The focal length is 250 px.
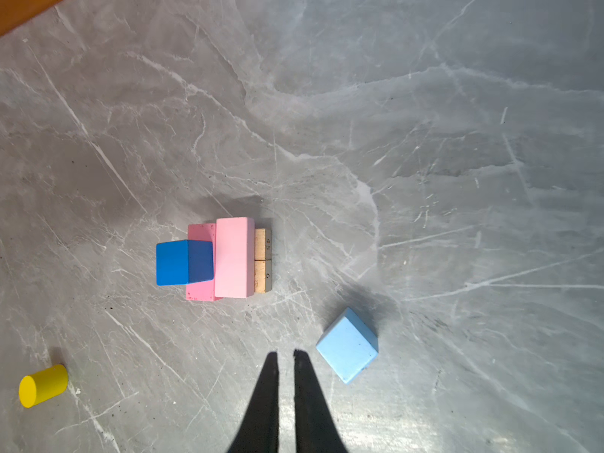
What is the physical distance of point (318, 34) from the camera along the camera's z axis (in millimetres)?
231

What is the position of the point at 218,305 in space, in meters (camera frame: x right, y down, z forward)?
(-0.079, 0.069, 0.235)

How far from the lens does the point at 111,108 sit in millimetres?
300

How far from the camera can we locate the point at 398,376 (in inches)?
7.50

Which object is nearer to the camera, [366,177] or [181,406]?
[366,177]

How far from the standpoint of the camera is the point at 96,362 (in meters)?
0.271

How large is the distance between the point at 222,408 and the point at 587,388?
25.5 cm

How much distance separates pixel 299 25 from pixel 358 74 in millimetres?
78

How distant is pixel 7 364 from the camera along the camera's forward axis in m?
0.314

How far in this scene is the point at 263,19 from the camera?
249mm

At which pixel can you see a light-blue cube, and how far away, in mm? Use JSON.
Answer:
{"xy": [348, 344], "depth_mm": 173}

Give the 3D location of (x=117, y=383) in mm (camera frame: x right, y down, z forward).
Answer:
(-195, 155, 260)

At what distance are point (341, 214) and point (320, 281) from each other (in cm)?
5.4

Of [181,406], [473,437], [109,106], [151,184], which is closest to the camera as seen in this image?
[473,437]

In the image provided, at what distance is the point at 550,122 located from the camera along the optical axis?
179mm

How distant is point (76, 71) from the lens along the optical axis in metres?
0.327

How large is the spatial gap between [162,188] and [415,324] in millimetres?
267

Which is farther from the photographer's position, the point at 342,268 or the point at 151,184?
the point at 151,184
